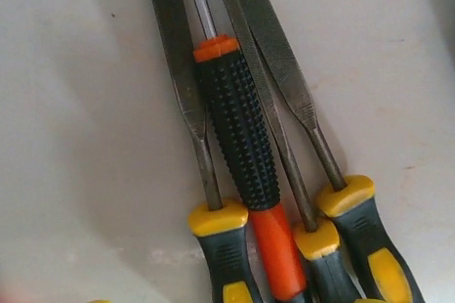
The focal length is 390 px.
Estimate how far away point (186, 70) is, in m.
0.095
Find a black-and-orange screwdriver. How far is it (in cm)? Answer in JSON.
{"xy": [223, 75], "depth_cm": 9.2}
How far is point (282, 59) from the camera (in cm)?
10.1
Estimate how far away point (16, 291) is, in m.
0.114
